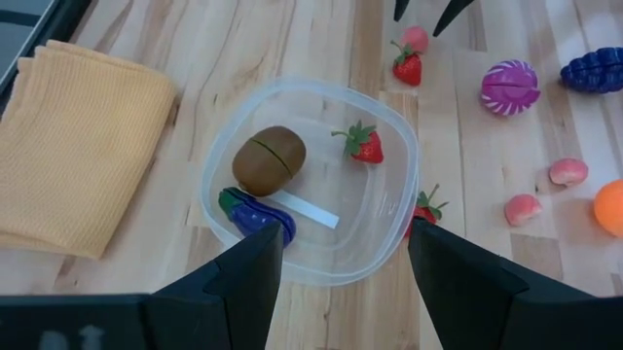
**Question:** Would the brown fruit at 269,160 survive a crop that discards everything to the right of the gripper?
**Answer:** yes

**Question:** With zero at the image's left edge, would a horizontal ruler reading at the brown fruit at 269,160 exceed one at the strawberry at 366,146?
**Answer:** no

